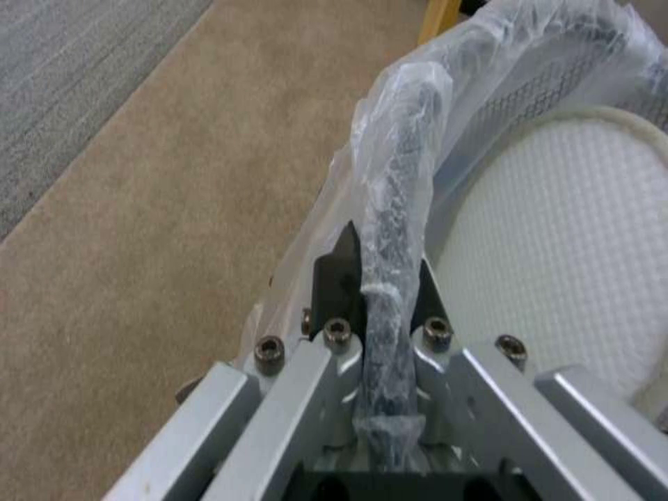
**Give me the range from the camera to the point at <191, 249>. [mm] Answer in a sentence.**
The point at <191, 249> sits 514 mm from the camera.

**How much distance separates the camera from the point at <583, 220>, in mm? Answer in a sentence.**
The depth of the point at <583, 220> is 137 mm.

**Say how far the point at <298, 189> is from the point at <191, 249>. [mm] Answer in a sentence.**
The segment joining the point at <298, 189> and the point at <191, 249> has a length of 199 mm.

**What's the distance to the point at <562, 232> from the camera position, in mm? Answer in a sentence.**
The camera sees the point at <562, 232> at a depth of 141 mm.

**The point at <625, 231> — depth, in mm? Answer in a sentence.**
The image puts the point at <625, 231> at a depth of 128 mm.

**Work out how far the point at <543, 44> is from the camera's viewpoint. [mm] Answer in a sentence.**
The scene depth at the point at <543, 44> is 131 mm.

